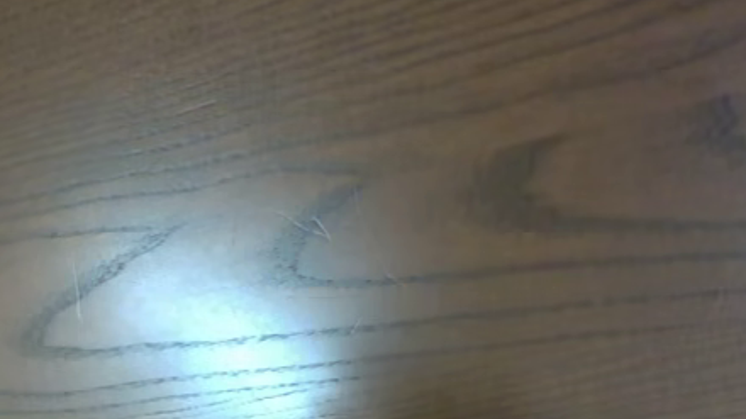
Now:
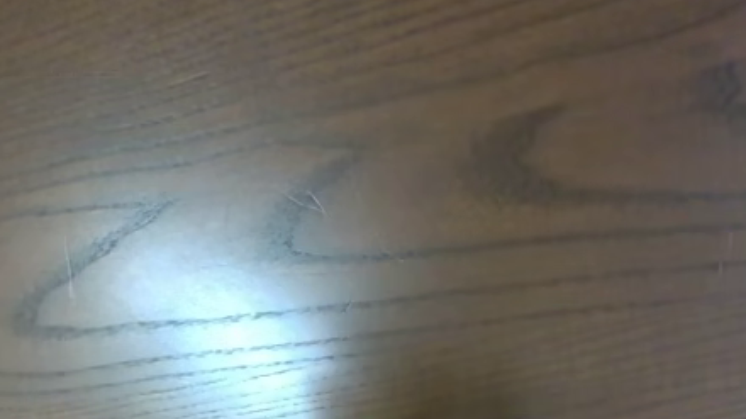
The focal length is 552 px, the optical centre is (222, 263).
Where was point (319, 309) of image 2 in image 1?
[324, 332]
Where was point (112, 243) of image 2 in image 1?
[120, 265]
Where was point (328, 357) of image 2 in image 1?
[332, 379]
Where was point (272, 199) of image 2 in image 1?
[278, 224]
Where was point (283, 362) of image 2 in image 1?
[288, 384]
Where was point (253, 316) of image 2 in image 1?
[258, 338]
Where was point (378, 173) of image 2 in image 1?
[383, 200]
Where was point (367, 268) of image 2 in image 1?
[371, 293]
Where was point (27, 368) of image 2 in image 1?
[34, 388]
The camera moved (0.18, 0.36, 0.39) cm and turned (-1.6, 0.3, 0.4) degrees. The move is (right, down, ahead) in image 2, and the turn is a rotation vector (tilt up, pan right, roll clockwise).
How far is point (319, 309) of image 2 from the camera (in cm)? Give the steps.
In image 1: (324, 332)
Lens distortion: small
Without the rotation = (324, 332) rotated by (1.6, -0.3, -0.4) degrees = (321, 316)
Disparity in y = 316 - 309 = 7 px, too small to triangulate
Depth by eye ≈ 25.8 cm
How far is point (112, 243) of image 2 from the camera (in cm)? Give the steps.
In image 1: (120, 265)
Lens distortion: small
Without the rotation = (120, 265) rotated by (1.6, -0.3, -0.4) degrees = (117, 250)
Disparity in y = 250 - 243 = 7 px, too small to triangulate
Depth by eye ≈ 26.0 cm
